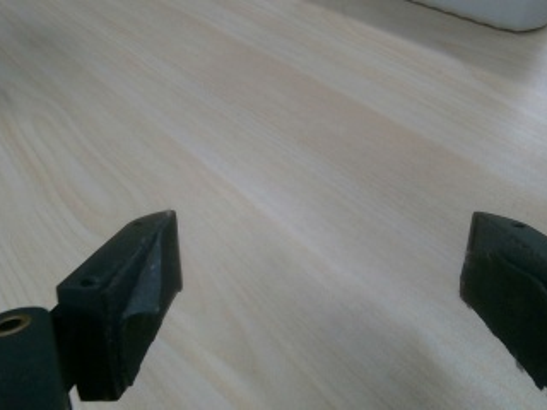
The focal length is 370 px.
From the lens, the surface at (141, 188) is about 7 inches away.
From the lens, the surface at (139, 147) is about 8 inches away.
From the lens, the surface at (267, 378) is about 5 inches away.
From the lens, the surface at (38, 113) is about 9 inches away.
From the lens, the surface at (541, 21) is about 8 inches away.
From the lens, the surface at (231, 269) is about 6 inches away.
